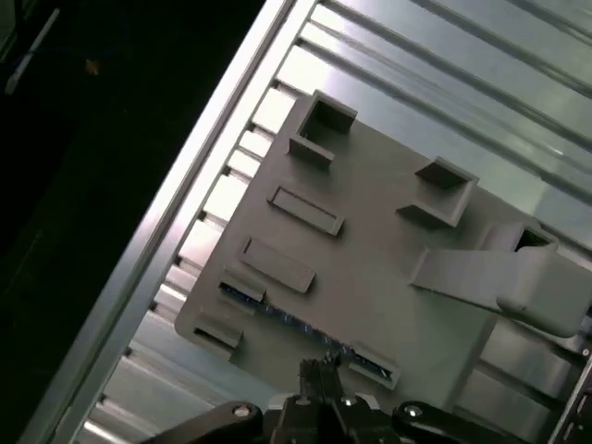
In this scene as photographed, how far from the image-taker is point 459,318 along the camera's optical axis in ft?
0.918

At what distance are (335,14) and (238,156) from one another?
14.0cm

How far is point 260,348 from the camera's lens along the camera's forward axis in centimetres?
27.6

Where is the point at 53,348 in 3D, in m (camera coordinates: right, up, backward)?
(-0.706, -0.355, -1.060)

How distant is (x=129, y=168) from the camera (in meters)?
1.088

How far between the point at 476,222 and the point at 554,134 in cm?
10.0

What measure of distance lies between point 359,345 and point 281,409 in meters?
0.160

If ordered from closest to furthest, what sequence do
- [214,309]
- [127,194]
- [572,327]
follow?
[572,327]
[214,309]
[127,194]

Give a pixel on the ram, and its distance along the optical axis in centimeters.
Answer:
(277,307), 27.5 centimeters

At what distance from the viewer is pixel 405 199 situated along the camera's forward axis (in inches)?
11.06

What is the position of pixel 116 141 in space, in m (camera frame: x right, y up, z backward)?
(-0.535, 0.258, -1.093)

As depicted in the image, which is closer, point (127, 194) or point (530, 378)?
point (530, 378)

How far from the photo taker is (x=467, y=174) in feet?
0.800

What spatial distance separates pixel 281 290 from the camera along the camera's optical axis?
0.909ft

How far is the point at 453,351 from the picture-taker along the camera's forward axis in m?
0.279

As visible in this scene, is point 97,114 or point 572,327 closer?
point 572,327

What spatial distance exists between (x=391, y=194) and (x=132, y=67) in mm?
1101

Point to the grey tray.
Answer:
[388, 249]

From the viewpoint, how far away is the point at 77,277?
1.069 meters
